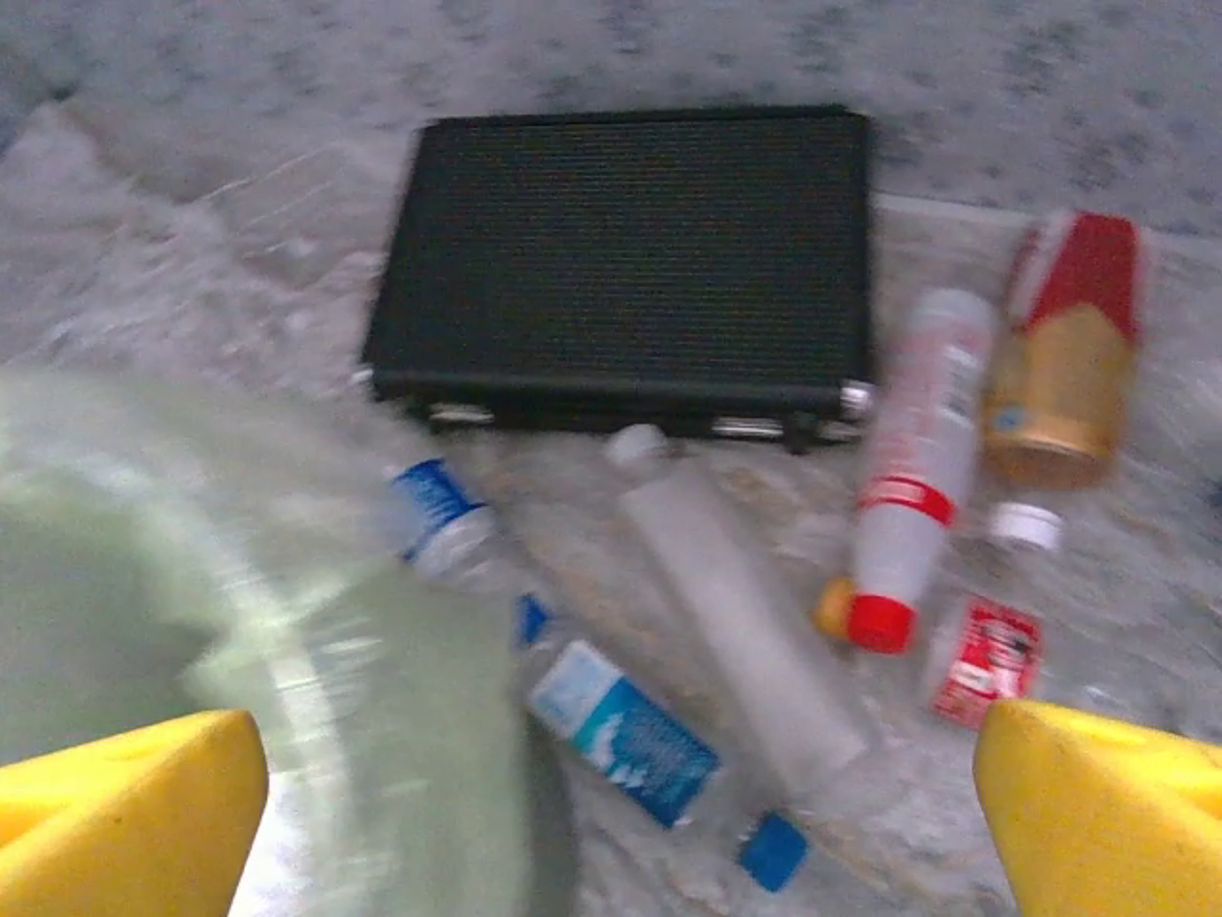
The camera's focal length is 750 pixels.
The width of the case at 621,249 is 29 centimetres.
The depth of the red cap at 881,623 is 33 centimetres.
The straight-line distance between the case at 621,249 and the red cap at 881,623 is 25 centimetres.
